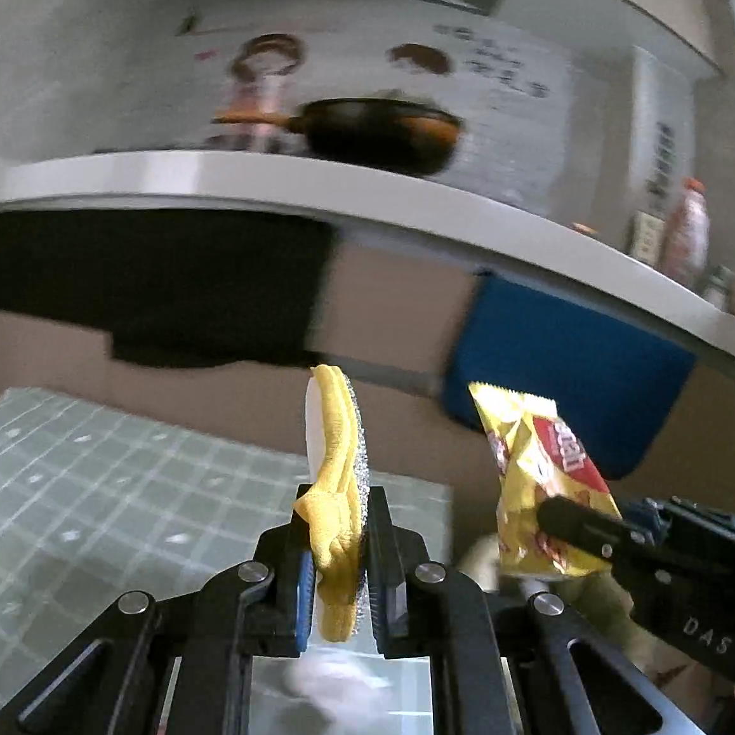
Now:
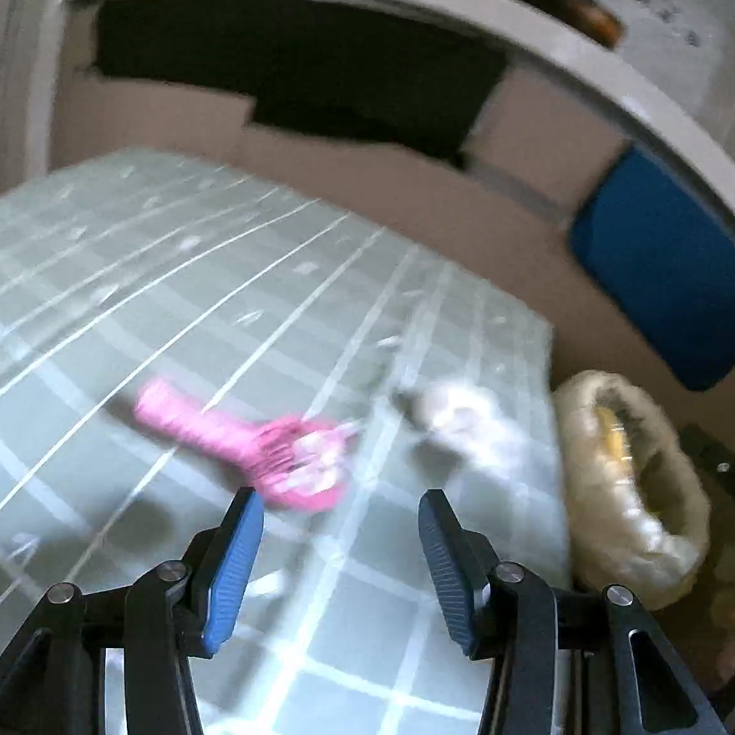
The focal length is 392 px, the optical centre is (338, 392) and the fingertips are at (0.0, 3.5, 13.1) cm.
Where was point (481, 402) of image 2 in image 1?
[348, 669]
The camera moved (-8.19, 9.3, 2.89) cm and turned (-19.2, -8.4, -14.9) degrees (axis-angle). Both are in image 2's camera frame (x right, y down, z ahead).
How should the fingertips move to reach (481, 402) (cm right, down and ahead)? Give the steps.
Same point in image 1: (348, 669)
Lens distortion: too large to triangulate
Estimated depth ≈ 26.1 cm
Right of the camera ≈ 10.0 cm
Down from the camera ≈ 0.6 cm
Offset = (right, down, depth) - fingertips = (10.0, 0.6, 26.1) - (0.0, 3.5, 13.1) = (10.0, -2.9, 13.0) cm
Is that point where the fingertips would close? no
